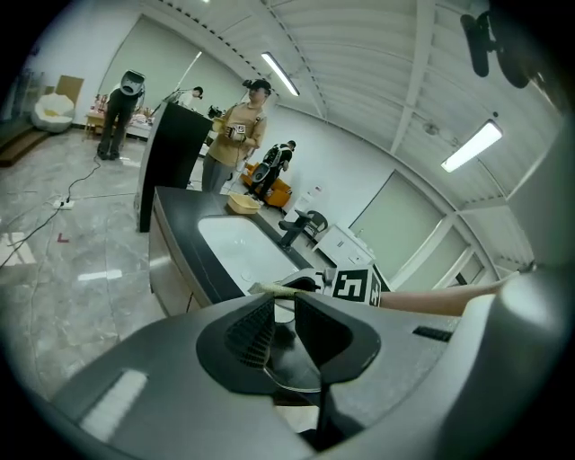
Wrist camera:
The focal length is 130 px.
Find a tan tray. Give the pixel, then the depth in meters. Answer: x=238, y=204, 0.61m
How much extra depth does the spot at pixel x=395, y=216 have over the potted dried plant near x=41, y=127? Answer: This image doesn't seem to have a potted dried plant in it.
